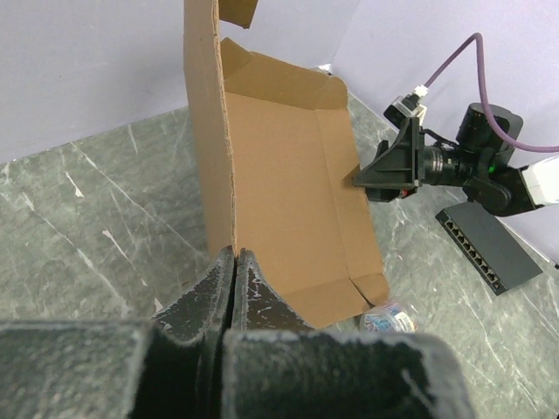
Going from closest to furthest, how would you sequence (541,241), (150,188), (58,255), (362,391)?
(362,391), (58,255), (150,188), (541,241)

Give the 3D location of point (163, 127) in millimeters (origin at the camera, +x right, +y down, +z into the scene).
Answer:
(-189, -133, 603)

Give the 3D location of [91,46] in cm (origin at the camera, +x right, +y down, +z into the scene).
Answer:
(-24.0, -20.8, 46.3)

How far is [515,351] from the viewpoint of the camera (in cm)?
55.8

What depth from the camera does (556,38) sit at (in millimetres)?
616

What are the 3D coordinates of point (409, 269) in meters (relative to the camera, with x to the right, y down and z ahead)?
(0.196, 0.091, 0.587)

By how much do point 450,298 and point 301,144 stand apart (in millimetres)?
322

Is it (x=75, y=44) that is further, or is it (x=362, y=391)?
(x=75, y=44)

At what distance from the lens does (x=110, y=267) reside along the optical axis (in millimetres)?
439

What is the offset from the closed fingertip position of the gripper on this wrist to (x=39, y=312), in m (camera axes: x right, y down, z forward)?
(-0.241, 0.092, 0.236)

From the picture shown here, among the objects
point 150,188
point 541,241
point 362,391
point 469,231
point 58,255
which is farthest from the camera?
point 541,241

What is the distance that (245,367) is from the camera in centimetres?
3.2

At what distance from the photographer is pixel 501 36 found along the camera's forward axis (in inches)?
26.05

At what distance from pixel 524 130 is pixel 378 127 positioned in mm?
254

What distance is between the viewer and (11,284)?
391 millimetres

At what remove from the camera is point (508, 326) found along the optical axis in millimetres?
582

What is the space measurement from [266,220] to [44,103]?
1.072 feet

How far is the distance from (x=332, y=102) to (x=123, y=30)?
0.30 m

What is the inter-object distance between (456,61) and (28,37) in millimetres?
697

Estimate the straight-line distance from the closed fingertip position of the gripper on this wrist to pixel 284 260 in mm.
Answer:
317

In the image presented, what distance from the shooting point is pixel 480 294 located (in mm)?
604

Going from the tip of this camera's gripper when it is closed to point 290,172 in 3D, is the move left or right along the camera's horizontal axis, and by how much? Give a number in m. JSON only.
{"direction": "right", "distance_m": 0.029}

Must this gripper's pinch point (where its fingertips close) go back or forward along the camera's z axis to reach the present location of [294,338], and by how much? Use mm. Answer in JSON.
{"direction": "back", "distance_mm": 115}

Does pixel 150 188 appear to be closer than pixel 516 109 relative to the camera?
Yes

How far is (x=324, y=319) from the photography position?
17.13 inches
